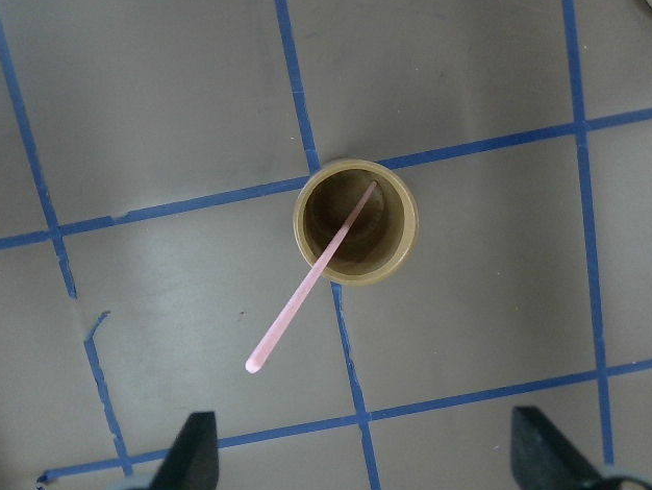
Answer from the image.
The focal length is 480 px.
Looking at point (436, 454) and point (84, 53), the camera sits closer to point (84, 53).
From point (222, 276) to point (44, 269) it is 7 inches.
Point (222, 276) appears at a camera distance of 18 inches.
